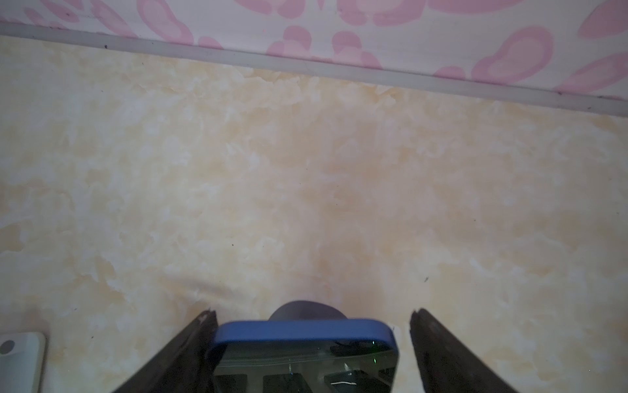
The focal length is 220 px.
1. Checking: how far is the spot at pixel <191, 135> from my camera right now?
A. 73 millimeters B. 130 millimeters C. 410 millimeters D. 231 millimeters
D.
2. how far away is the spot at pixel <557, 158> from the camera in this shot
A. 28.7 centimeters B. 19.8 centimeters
B.
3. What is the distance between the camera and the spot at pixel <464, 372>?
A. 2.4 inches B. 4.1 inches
A.
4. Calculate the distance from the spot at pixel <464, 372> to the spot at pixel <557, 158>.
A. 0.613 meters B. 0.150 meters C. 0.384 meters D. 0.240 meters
D.
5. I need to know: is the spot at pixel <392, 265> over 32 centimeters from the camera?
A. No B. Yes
A.
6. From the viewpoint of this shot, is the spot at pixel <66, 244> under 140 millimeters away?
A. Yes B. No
B.
